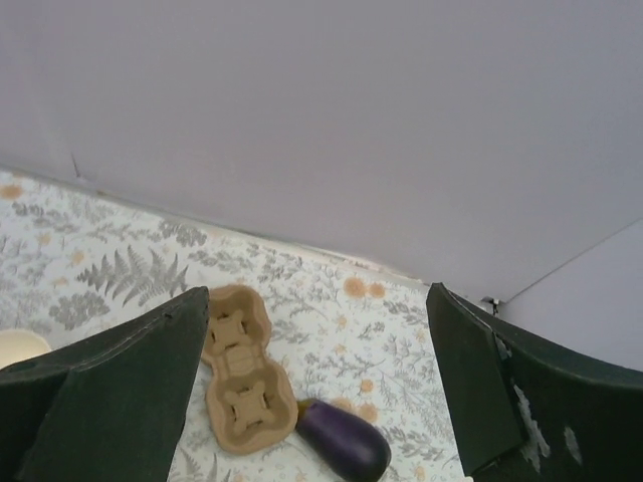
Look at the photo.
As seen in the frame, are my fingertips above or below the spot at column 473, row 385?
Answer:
above
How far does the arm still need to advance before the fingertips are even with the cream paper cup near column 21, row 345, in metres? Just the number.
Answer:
0.111
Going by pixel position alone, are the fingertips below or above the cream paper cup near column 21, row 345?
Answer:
above
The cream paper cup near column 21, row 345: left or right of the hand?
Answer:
left
